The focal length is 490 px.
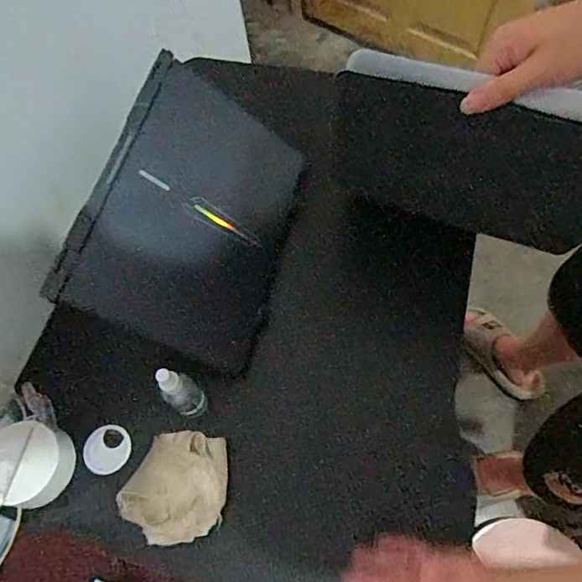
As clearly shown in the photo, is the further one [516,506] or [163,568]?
[516,506]

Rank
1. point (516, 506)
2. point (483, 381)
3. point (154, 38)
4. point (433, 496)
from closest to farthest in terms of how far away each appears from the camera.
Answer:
point (154, 38), point (433, 496), point (516, 506), point (483, 381)

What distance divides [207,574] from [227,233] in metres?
0.441

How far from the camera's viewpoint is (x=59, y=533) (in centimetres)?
58.5

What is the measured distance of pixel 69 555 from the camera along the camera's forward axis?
0.592 m

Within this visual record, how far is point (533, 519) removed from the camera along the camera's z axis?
1.101 metres

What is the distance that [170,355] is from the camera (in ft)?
2.125

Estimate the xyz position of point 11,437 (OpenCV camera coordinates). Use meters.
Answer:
(-0.315, 0.165, 0.554)

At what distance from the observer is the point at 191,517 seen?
0.537 meters

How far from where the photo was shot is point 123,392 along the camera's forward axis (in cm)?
61.5

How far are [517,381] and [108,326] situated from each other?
1032mm

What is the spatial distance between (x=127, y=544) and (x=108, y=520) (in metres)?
0.044

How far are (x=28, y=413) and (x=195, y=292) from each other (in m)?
0.241

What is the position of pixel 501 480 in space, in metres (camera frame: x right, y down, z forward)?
(0.493, 0.444, 1.155)

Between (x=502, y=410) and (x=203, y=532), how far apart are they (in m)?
0.943

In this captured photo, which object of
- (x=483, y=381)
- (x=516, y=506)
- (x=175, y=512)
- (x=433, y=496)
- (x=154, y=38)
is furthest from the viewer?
(x=483, y=381)

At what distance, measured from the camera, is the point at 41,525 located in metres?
0.578

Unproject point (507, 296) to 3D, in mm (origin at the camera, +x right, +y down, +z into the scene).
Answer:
(584, 15, 1325)

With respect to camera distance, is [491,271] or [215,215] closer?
[215,215]

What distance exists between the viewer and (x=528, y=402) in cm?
122.3

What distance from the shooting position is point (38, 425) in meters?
0.570

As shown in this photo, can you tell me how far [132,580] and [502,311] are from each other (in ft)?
3.621

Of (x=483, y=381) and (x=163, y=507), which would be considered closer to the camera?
(x=163, y=507)
